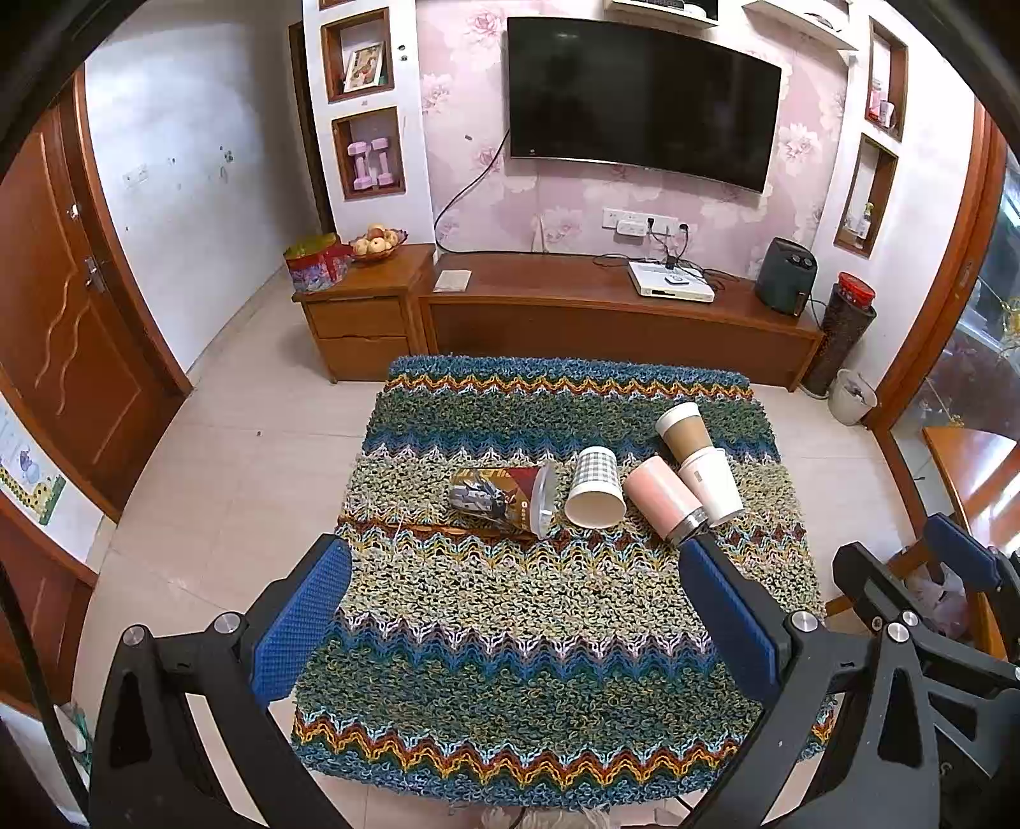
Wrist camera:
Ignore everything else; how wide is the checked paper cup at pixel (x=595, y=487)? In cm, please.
5.8 cm
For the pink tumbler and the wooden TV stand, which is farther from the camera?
the wooden TV stand
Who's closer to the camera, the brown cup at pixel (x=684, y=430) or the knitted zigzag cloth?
the knitted zigzag cloth
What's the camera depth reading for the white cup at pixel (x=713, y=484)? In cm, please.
43.2 cm
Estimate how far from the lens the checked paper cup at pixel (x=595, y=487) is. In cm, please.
41.8 cm
